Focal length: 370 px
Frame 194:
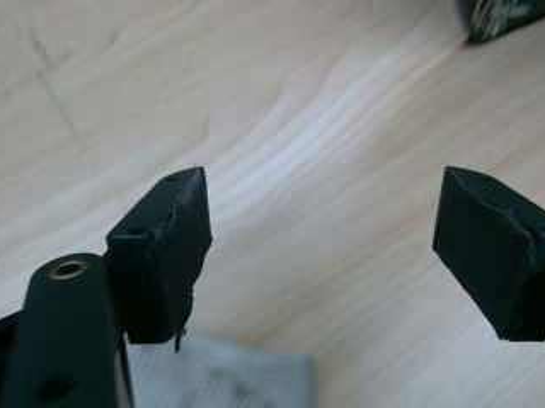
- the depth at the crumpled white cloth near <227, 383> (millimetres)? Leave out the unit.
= 163
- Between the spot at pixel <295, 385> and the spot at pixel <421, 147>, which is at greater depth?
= spot at pixel <421, 147>
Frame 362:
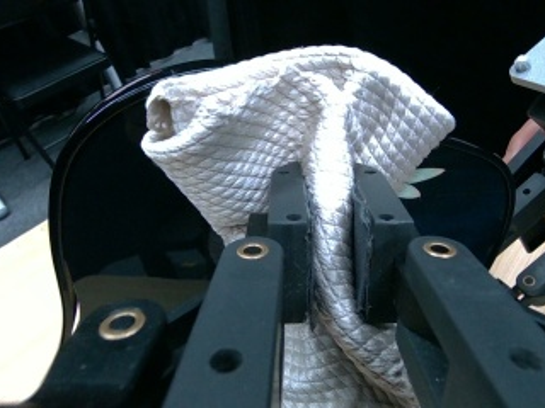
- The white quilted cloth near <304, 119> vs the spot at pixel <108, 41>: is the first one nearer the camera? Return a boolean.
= true
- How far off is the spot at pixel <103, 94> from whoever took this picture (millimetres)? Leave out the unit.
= 1868
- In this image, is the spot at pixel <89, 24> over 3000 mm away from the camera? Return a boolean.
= false
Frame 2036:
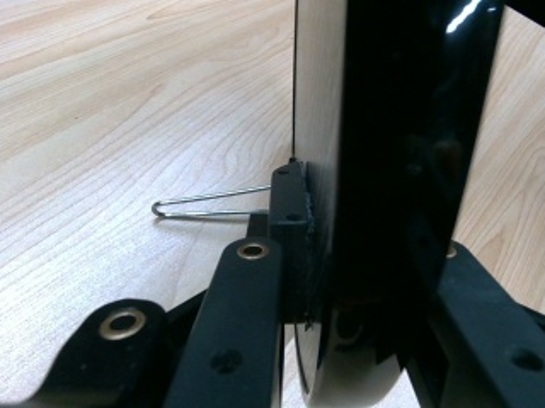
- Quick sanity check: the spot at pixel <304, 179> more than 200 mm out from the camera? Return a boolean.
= false
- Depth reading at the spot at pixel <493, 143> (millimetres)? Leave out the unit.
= 282
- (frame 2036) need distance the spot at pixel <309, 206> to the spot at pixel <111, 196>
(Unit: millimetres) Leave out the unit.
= 143
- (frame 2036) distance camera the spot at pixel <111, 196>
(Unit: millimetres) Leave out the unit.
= 201
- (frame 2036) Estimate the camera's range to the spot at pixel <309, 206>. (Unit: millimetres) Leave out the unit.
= 93
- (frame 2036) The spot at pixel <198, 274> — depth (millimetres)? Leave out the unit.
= 187
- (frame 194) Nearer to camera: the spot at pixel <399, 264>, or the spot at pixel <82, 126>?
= spot at pixel <399, 264>
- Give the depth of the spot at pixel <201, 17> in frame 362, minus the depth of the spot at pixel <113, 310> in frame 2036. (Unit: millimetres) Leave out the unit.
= 2292
